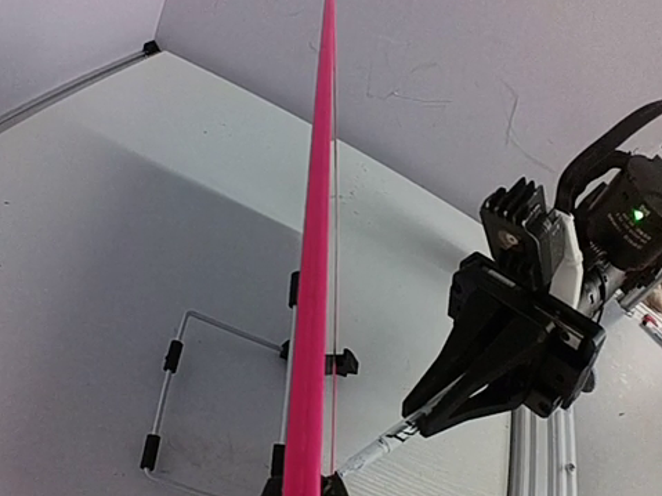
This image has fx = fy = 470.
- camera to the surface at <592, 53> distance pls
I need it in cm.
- 62.1 cm
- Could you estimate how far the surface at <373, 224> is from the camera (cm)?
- 64.9 cm
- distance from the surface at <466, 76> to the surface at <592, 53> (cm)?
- 21.3 cm
